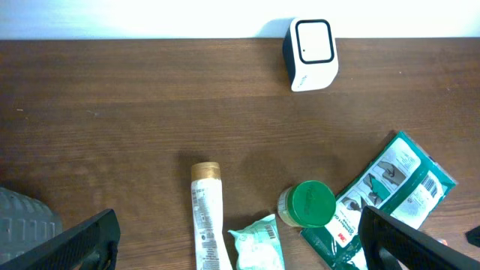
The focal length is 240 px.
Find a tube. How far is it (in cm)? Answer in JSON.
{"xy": [211, 250], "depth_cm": 35.2}
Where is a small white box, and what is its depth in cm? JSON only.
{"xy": [309, 41], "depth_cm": 46.2}
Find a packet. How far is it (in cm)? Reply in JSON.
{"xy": [257, 239], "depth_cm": 36.6}
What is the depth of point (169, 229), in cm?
39.0
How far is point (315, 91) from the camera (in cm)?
51.9
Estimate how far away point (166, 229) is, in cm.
39.0
